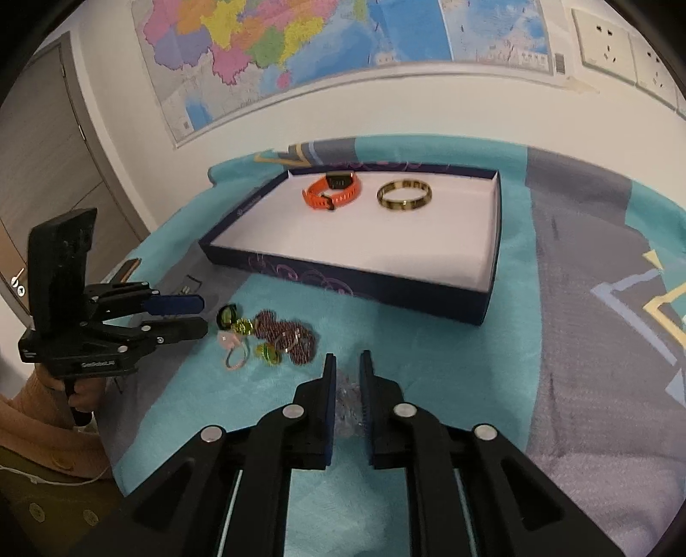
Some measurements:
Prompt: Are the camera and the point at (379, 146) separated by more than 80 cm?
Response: Nope

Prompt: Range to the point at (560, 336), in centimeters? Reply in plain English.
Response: In this image, the depth of the point at (560, 336) is roughly 12.8 cm.

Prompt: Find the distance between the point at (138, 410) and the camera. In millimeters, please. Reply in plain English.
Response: From where the picture was taken, the point at (138, 410) is about 167 mm away.

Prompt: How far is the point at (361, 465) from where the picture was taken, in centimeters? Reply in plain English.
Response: The point at (361, 465) is at a depth of 11.6 cm.

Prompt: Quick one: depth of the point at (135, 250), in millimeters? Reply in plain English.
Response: In this image, the depth of the point at (135, 250) is roughly 432 mm.

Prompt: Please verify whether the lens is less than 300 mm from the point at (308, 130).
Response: Nope

